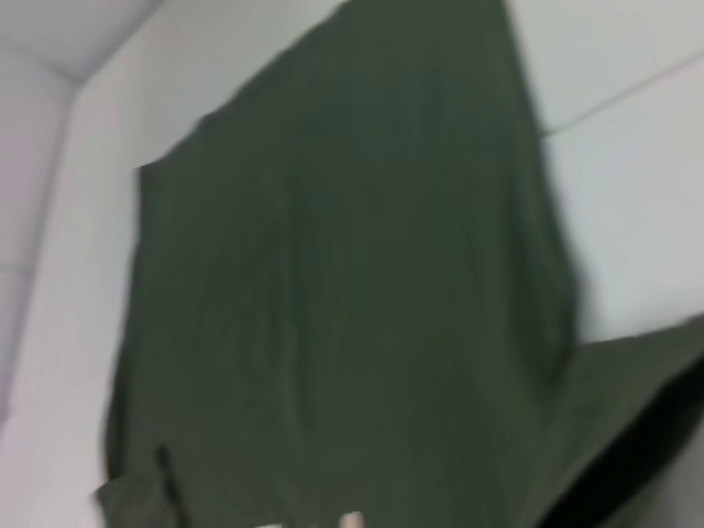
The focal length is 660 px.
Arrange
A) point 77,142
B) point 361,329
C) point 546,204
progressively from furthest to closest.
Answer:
point 77,142
point 361,329
point 546,204

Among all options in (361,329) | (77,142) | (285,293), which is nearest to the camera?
(361,329)

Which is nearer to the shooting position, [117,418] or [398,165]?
[398,165]

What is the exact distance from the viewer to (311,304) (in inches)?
20.22

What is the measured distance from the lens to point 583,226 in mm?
369

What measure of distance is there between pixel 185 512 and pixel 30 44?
88.8cm

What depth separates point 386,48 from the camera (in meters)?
0.561

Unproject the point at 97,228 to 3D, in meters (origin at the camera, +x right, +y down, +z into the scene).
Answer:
(-0.345, -0.050, 0.886)

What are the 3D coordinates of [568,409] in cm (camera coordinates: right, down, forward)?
(10.6, 7.2, 33.8)

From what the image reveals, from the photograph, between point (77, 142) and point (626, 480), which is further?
point (77, 142)

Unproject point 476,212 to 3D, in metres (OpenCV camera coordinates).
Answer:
(0.076, -0.034, 0.427)

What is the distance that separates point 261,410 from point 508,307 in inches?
8.89

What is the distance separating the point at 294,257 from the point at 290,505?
0.194m

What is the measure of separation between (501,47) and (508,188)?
114 mm

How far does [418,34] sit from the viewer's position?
21.13 inches

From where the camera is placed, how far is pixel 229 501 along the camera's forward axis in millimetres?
506

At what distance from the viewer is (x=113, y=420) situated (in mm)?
667

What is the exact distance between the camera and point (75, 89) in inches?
46.48

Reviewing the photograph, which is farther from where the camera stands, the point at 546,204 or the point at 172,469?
the point at 172,469

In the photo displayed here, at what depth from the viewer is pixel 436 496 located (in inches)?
14.86

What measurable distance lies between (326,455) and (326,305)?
0.111 m

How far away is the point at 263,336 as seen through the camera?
1.784 ft

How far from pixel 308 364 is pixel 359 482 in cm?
10.3
